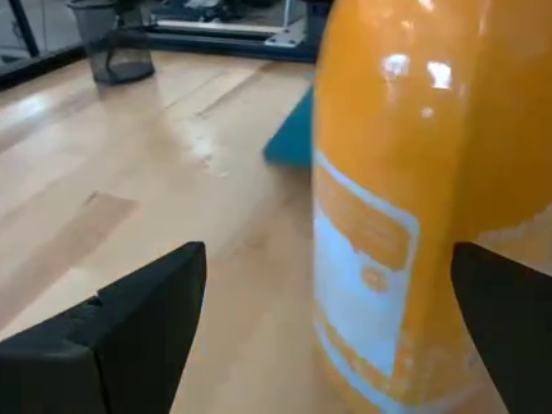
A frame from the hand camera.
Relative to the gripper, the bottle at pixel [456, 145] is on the right.
